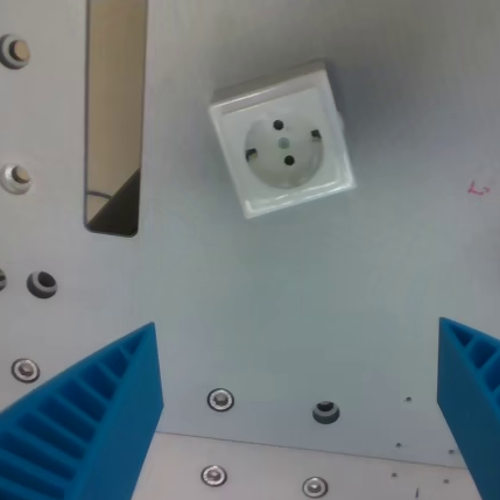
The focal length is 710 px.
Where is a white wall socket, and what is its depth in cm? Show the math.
Pixel: (279, 125)
Opposite edges: (264, 79), (300, 202)
Size in pixels = √((300 - 264)² + (202 - 79)²) = 128 px
Physical size ≈ 6.4 cm
Distance = focal length × physical size / size in pixels = 710 × 6.4 / 128 = 35.5 cm
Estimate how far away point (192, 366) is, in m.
0.46
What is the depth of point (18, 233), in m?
0.42
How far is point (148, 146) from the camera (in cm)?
40.1
